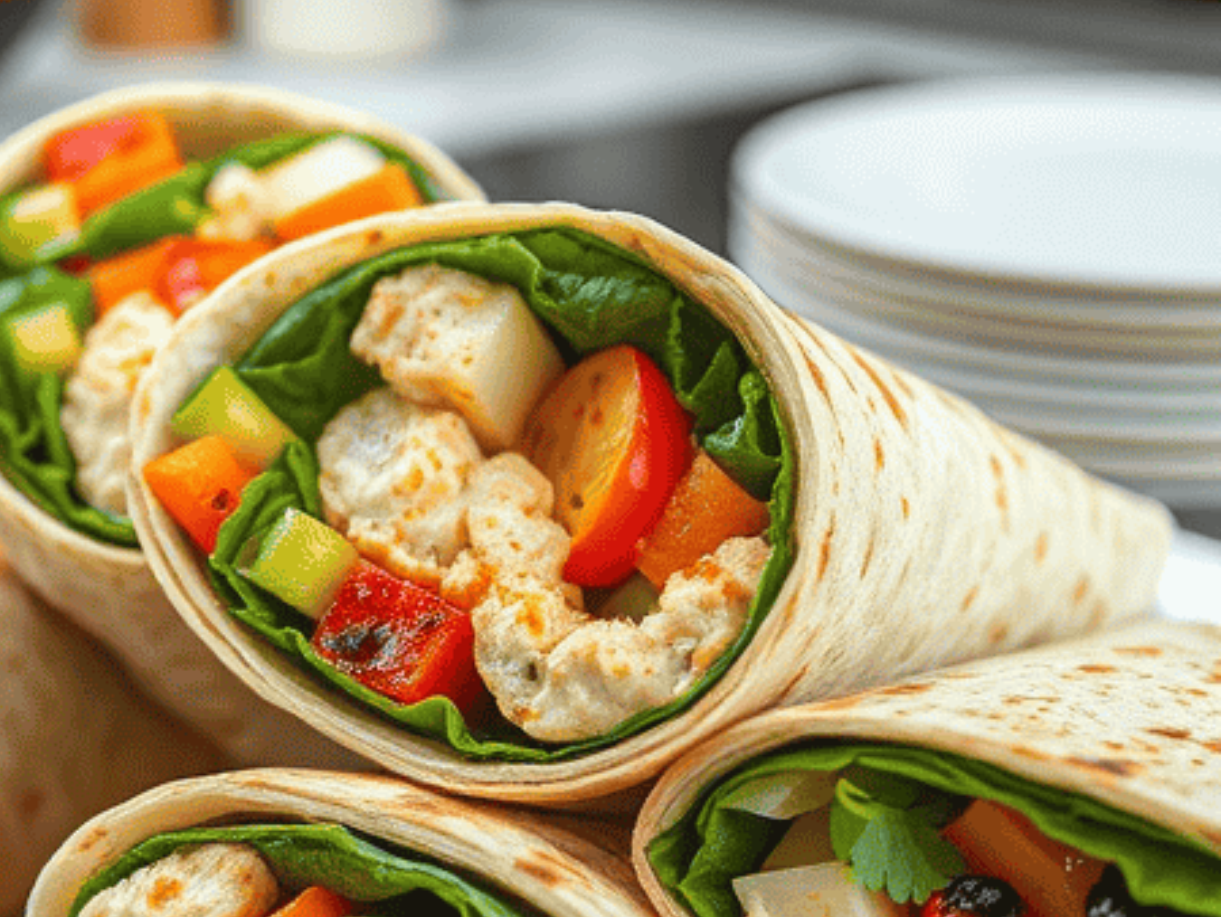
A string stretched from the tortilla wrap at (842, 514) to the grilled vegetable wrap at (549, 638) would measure 0.039m.
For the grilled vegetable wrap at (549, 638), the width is 0.072m.
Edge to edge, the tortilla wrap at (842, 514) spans 0.063m.
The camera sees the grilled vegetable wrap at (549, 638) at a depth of 0.409m.
